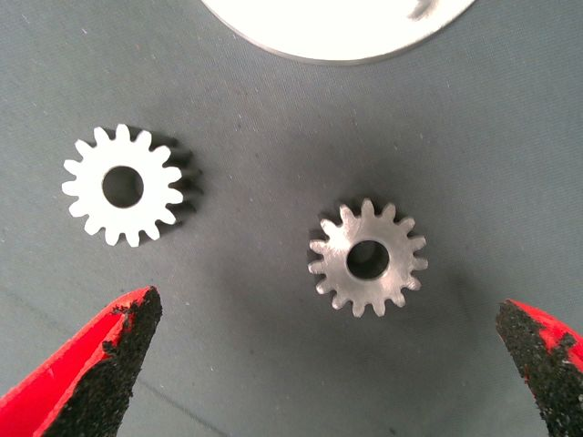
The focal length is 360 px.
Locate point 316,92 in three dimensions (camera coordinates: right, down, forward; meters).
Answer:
(0.007, -0.050, 0.135)

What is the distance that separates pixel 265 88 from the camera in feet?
0.444

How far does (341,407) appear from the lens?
15.4cm

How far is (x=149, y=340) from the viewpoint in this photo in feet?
0.300

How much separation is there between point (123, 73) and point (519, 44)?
152 millimetres

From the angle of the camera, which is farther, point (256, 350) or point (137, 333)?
point (256, 350)

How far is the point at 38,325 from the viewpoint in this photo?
0.149m

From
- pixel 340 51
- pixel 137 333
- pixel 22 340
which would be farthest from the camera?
pixel 22 340

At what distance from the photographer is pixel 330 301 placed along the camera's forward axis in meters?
0.147

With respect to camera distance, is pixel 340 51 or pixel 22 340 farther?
pixel 22 340

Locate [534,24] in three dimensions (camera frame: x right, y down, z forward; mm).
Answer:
(89, -75, 132)

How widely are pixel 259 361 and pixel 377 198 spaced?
0.279 feet

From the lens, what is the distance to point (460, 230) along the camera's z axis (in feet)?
0.468

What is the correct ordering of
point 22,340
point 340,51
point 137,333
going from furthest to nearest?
point 22,340 > point 340,51 > point 137,333

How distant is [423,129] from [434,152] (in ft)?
0.033

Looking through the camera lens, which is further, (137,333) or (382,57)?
(382,57)

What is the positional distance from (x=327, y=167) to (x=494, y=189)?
67 millimetres

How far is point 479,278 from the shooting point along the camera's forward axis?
5.73 inches

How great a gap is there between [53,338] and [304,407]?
0.112 m

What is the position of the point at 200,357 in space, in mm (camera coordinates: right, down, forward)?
(-41, 58, 151)

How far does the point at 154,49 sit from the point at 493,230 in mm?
151

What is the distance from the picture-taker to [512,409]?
6.06 inches

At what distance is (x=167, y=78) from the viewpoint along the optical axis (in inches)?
5.33
